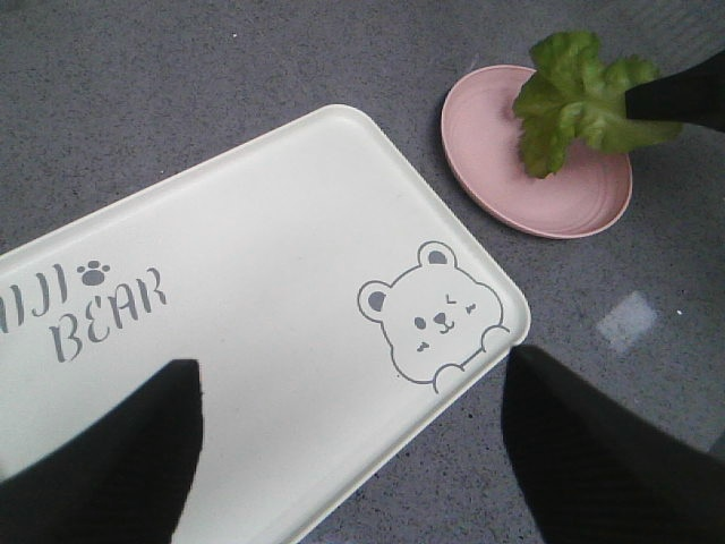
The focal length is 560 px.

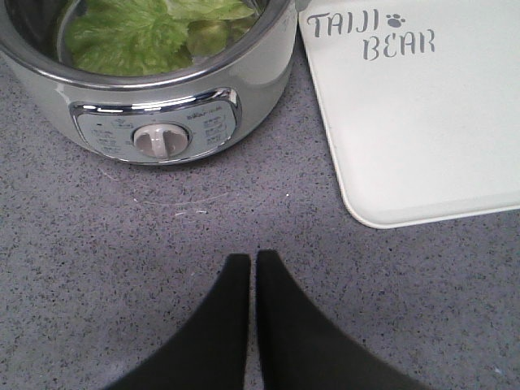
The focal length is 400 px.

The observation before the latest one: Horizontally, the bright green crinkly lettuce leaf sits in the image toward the right.
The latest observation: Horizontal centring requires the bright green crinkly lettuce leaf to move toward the right.
